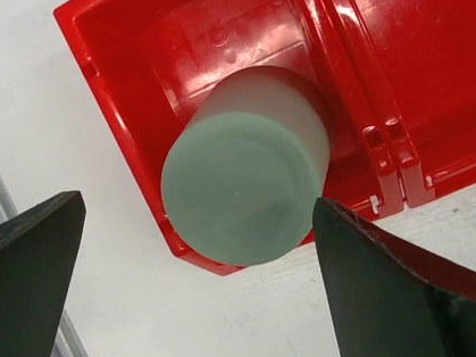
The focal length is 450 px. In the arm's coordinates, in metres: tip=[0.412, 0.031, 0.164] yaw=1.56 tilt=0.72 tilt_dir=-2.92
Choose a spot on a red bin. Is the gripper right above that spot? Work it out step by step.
Red bin: pixel (134, 35)
Going straight down, the gripper lands at: (210, 189)
Offset right in the image ≈ -0.074 m
Offset up in the image ≈ 0.065 m
Image right, in the arm's axes = (cos(yaw), sin(yaw)) = (cos(1.56), sin(1.56)) = (0.011, 1.000)
Image up, in the arm's axes = (-sin(yaw), cos(yaw)) = (-1.000, 0.011)
Move = offset right × image right + offset up × image up = -0.074 × (0.011, 1.000) + 0.065 × (-1.000, 0.011) = (-0.066, -0.073) m
Target = tip + move = (0.412, 0.031) + (-0.066, -0.073) = (0.346, -0.042) m
Distance to move = √((-0.066)² + (-0.073)²) = 0.098 m
Lined up (within 0.02 m)? 0.098 ≥ 0.02, so no
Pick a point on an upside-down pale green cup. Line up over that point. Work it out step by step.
Upside-down pale green cup: pixel (244, 166)
Going straight down, the gripper lands at: (210, 189)
Offset right in the image ≈ 0.013 m
Offset up in the image ≈ 0.009 m
Image right, in the arm's axes = (cos(yaw), sin(yaw)) = (cos(1.56), sin(1.56)) = (0.011, 1.000)
Image up, in the arm's axes = (-sin(yaw), cos(yaw)) = (-1.000, 0.011)
Move = offset right × image right + offset up × image up = 0.013 × (0.011, 1.000) + 0.009 × (-1.000, 0.011) = (-0.009, 0.013) m
Target = tip + move = (0.412, 0.031) + (-0.009, 0.013) = (0.403, 0.044) m
Distance to move = √((-0.009)² + 0.013²) = 0.016 m
Lined up already (within 0.02 m)? 0.016 < 0.02, so yes
